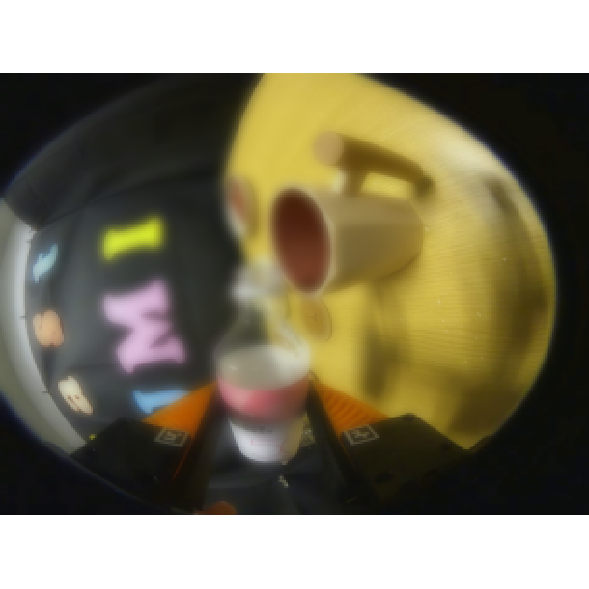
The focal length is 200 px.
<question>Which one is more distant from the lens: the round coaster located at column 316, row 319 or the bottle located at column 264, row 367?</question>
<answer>The round coaster</answer>
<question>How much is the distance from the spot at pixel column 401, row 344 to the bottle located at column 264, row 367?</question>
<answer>179 mm</answer>
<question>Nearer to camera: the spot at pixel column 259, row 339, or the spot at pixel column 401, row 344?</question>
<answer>The spot at pixel column 259, row 339</answer>
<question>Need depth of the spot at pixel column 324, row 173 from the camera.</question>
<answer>242 mm</answer>
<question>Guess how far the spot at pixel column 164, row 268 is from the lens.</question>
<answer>653 mm</answer>
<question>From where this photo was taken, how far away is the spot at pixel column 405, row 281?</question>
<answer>184 mm</answer>
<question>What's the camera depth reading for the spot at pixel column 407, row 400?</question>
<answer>195 mm</answer>
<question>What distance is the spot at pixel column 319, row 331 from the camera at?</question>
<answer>357 mm</answer>
